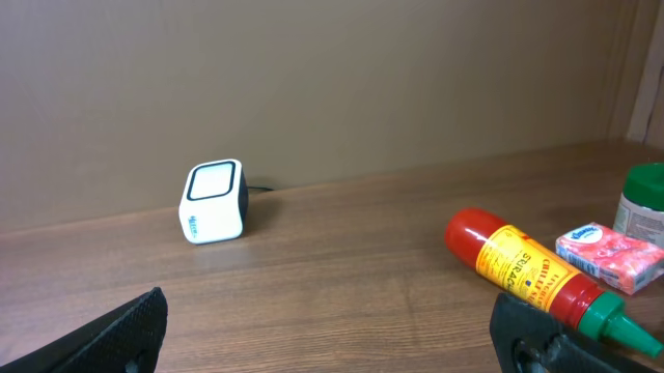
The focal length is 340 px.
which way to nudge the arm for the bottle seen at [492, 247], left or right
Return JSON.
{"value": "right"}
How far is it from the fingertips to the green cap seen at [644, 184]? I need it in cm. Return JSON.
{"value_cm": 38.2}
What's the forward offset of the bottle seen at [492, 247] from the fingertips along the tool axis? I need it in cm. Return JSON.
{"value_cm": 19.8}
